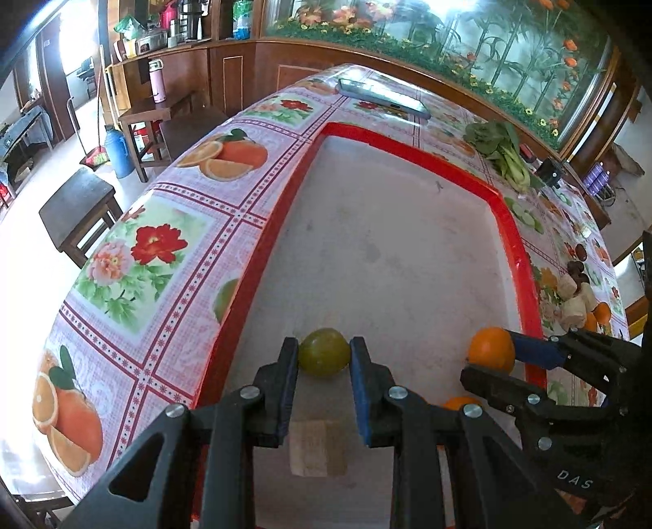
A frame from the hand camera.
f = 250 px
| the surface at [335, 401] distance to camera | 4.6 in |
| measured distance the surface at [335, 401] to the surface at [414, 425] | 2.5 in |
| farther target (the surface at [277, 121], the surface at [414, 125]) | the surface at [414, 125] |
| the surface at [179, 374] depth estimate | 4.3 in |
